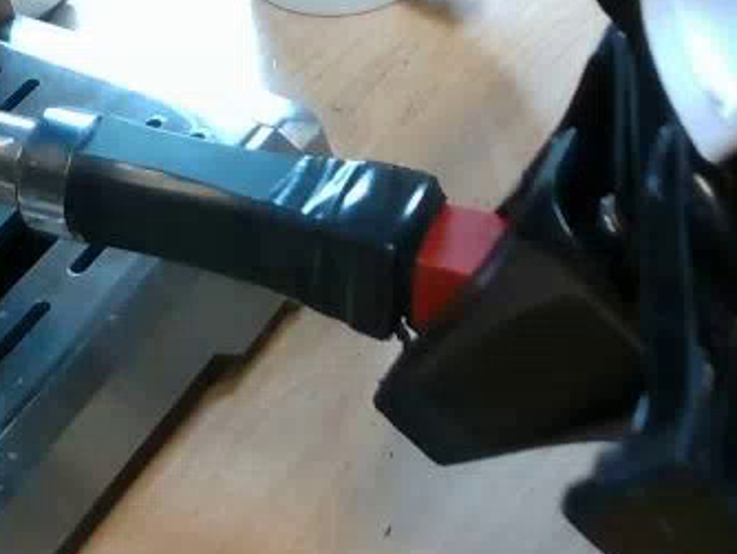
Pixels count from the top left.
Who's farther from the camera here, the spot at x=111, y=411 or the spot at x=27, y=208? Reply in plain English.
It would be the spot at x=111, y=411.

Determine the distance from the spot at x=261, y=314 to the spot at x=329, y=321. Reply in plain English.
I get 0.03 m.

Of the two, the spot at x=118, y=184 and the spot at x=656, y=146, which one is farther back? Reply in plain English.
The spot at x=118, y=184 is deeper.

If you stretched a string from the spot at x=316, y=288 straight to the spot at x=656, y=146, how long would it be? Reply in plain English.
0.08 m or so.

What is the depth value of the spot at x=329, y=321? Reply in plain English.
0.43 m.

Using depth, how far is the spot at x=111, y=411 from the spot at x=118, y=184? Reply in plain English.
My estimate is 0.10 m.

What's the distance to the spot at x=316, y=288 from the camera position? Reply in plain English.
The spot at x=316, y=288 sits about 0.26 m away.

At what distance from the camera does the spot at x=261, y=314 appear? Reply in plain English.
I'd say 0.40 m.

